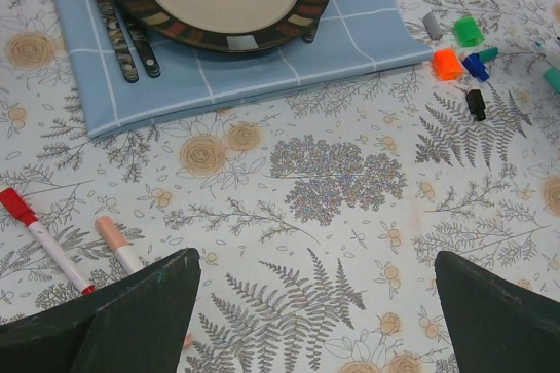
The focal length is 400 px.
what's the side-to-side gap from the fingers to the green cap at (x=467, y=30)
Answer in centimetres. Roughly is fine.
Looks like 17cm to the right.
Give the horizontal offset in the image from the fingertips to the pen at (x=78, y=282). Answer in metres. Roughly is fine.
It comes to 0.18m to the left.
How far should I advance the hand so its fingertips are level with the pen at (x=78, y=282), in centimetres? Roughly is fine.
Roughly 7cm.
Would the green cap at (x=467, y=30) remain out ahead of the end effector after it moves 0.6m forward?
no
